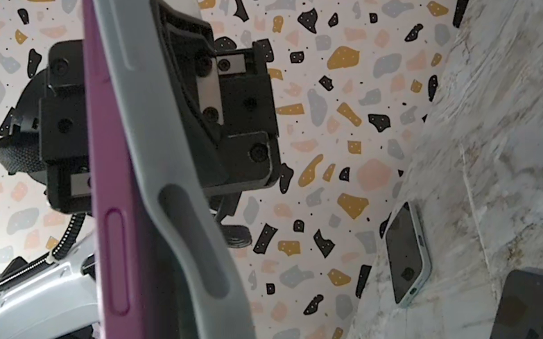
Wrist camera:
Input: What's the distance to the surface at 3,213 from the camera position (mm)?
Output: 810 mm
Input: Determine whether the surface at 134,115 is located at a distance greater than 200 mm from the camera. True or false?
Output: False
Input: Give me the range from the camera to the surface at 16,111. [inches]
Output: 10.5 in
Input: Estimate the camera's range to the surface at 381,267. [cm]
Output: 75.1 cm
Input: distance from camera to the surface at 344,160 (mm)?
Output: 862 mm
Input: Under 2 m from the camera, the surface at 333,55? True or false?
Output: True
